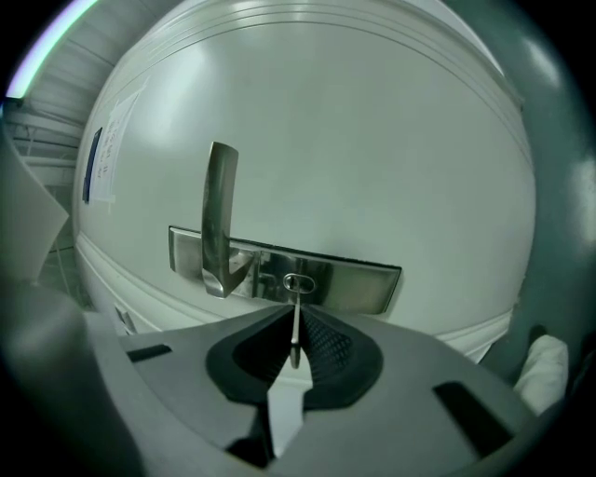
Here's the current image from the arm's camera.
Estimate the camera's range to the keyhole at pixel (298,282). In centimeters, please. That's 15.6cm.
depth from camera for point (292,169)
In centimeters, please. Its depth is about 14.6cm.
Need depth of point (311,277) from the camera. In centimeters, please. Around 15.5cm.
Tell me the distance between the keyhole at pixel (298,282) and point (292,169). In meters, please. Straight line: 0.128m.
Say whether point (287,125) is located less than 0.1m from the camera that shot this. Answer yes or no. No.
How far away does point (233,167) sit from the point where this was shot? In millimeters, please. Depth: 101mm.
